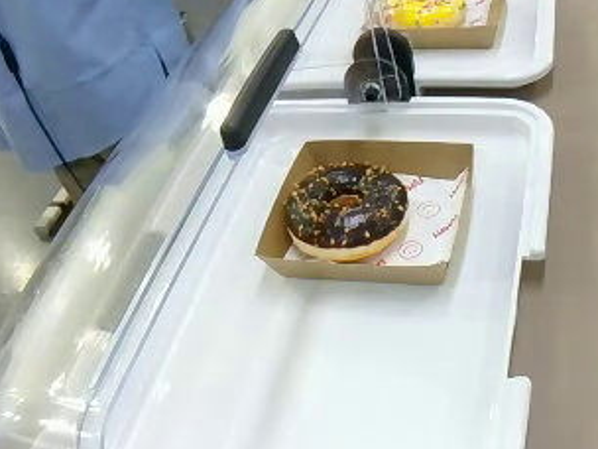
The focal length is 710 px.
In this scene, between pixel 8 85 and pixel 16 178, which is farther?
pixel 16 178

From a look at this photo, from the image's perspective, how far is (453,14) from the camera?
0.712 m

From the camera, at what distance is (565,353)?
429mm

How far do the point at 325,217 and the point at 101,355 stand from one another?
0.900ft

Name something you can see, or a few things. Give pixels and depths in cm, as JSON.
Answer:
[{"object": "yellow sprinkled donut", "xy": [423, 0], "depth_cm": 73.5}, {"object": "chocolate donut", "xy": [347, 205], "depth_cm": 53.0}]

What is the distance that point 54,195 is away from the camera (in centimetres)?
225.0

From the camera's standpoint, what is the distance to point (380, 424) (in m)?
0.422

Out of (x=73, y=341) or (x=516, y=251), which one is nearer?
(x=73, y=341)

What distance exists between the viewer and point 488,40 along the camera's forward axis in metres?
0.675

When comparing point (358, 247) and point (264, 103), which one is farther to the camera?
point (358, 247)

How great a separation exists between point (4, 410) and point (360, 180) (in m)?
0.333

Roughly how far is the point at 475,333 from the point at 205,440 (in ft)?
0.619

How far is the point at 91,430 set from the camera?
25.4cm

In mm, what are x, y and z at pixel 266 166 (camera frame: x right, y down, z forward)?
(-29, -50, 620)

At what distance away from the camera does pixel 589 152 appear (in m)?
0.557

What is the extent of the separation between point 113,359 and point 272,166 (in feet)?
1.205

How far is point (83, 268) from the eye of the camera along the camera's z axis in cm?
33.0

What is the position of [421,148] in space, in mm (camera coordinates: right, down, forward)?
(97, -61, 559)
